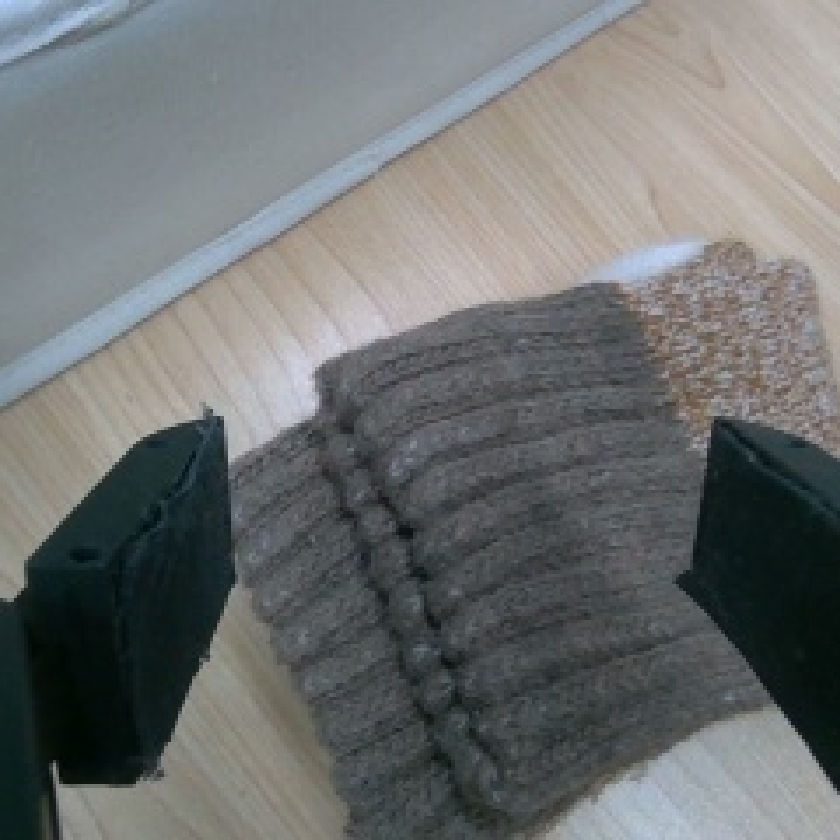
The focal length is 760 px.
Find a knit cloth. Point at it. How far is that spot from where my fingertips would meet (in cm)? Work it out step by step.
Where the fingertips would meet: at (461, 463), depth ≈ 11.2 cm
Knit cloth: at (467, 512), depth ≈ 12.8 cm
Forward = object depth - fingertip depth = 12.8 - 11.2 = 1.6 cm
Right of the fingertips ≈ 0.2 cm
Down from the fingertips ≈ 0.9 cm
Straight-line distance = √(forward² + right² + down²) = √(1.6² + 0.2² + 0.9²) = 1.8 cm
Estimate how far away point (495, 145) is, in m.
0.245
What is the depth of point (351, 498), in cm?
13.6
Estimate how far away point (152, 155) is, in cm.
17.2
